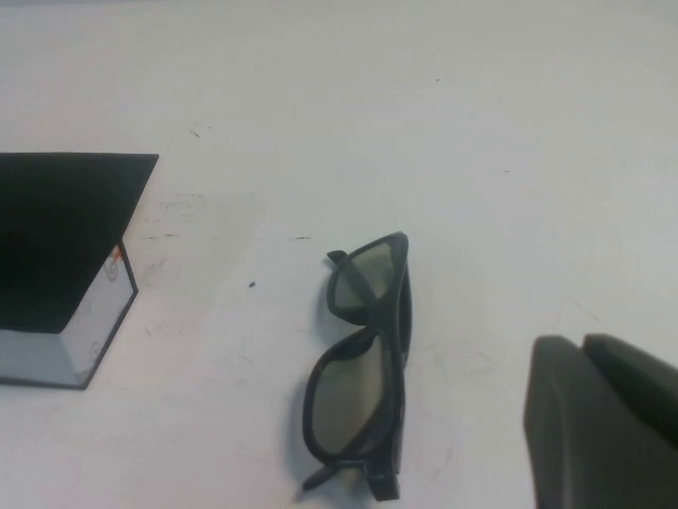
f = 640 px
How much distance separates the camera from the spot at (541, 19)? The range from the camera to the spot at (541, 19) is 59.2 cm.
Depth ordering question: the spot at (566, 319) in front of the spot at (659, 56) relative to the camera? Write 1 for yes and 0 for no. 1
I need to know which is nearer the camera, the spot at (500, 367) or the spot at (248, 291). Between the spot at (500, 367) and the spot at (248, 291), the one that comes first in depth is the spot at (500, 367).
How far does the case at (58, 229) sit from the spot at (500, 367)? A string stretched from the spot at (500, 367) to the case at (58, 229) would measure 21.3 cm.
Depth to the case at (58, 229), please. Along the camera's viewing axis, the case at (58, 229) is 30.8 cm out.
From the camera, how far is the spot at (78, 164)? The spot at (78, 164) is at a depth of 34.7 cm.
